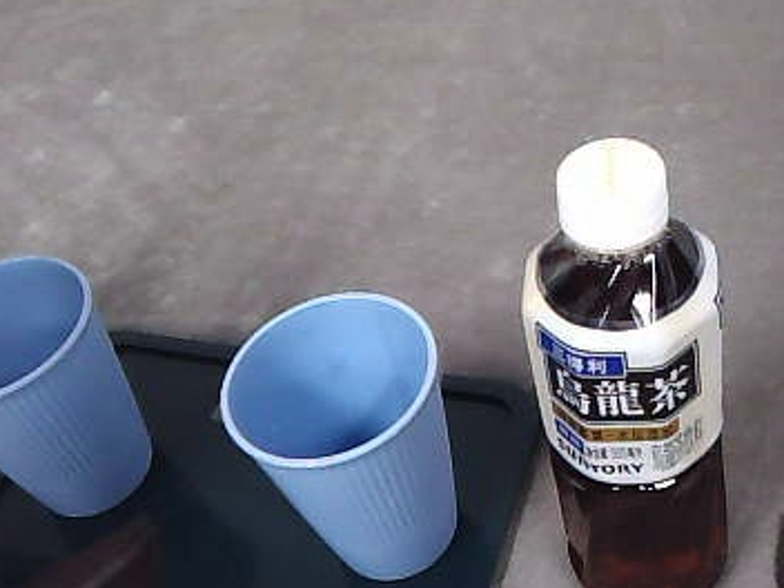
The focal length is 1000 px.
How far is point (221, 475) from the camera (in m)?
0.478
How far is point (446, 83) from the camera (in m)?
0.665
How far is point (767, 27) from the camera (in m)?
0.647
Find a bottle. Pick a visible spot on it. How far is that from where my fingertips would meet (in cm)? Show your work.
Where the fingertips would meet: pixel (475, 549), depth ≈ 12.3 cm
Bottle: pixel (620, 288), depth ≈ 28.3 cm
Ahead = object depth − fingertip depth = 28.3 − 12.3 = 16.0 cm
Right of the fingertips ≈ 4.2 cm
Down from the fingertips ≈ -3.5 cm
Total distance = √(ahead² + right² + down²) = √(16.0² + 4.2² + (-3.5)²) = 16.9 cm
